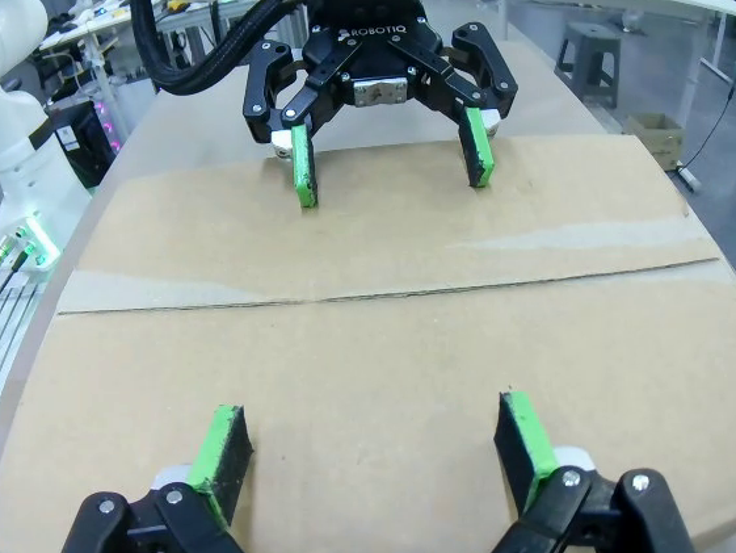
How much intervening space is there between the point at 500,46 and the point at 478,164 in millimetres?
559

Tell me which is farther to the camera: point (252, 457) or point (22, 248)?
point (22, 248)

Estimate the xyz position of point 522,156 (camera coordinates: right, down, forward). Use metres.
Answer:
(0.090, -0.069, 0.260)

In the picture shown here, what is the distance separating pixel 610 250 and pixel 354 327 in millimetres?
127

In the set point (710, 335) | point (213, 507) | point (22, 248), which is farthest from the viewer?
point (22, 248)

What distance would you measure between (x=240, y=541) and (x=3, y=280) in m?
0.687

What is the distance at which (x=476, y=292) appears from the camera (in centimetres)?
19.6

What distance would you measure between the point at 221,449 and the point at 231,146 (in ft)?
1.503

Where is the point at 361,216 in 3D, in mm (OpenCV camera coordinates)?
(-3, -30, 235)

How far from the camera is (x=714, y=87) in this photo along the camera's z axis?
2.421m

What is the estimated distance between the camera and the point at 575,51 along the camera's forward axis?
2098 mm

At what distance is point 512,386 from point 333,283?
0.296ft

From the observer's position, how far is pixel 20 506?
126mm

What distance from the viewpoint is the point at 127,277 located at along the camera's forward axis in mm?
219

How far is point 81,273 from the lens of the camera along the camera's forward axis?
223mm

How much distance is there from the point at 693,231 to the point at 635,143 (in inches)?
3.49

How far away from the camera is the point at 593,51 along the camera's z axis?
1951 millimetres

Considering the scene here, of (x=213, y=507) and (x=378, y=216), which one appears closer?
(x=213, y=507)

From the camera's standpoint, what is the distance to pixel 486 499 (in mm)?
126

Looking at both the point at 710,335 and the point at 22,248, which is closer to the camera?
the point at 710,335

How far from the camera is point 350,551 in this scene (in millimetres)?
119

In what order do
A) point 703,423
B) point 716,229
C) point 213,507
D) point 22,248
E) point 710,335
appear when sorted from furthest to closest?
point 716,229 > point 22,248 > point 710,335 > point 703,423 > point 213,507

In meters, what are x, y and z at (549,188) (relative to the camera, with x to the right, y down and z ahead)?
(0.097, -0.047, 0.239)
